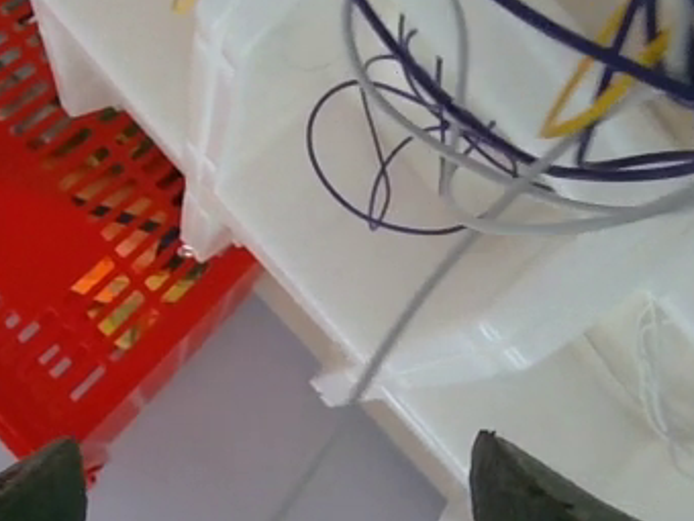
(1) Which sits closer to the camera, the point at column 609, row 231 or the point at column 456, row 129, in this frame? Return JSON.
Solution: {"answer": "point at column 609, row 231"}
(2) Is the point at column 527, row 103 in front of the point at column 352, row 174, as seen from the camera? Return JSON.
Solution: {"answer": true}
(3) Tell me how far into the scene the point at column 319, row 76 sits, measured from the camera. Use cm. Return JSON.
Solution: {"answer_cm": 33.6}
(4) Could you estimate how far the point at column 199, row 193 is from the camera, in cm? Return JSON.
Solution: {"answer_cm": 38.2}
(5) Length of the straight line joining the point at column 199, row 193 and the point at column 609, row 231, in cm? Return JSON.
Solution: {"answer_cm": 21.8}
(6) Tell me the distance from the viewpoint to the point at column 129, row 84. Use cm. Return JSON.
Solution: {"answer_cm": 36.1}
